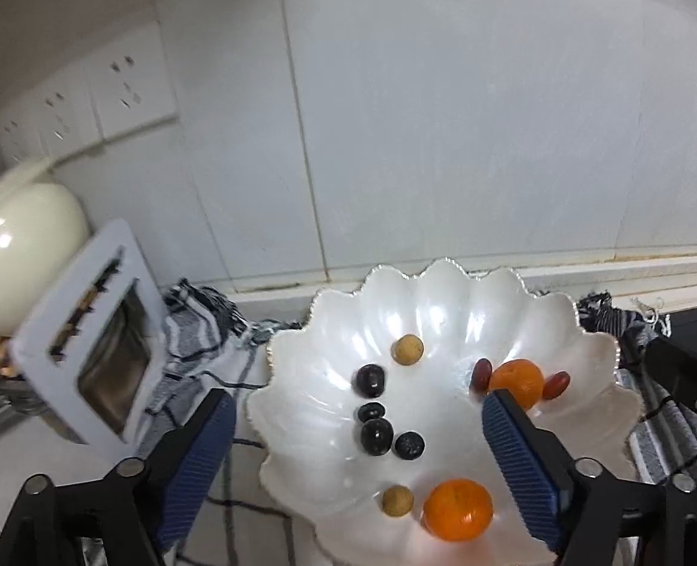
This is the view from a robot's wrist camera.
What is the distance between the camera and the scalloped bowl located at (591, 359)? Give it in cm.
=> Roughly 25 cm.
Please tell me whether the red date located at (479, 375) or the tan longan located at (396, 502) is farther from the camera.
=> The red date is further.
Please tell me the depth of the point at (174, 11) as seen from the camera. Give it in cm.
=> The camera is 22 cm from the point at (174, 11).
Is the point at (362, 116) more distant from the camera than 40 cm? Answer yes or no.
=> No
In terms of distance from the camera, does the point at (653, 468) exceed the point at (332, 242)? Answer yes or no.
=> No
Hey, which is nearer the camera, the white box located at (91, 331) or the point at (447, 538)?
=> The point at (447, 538), by the look of it.
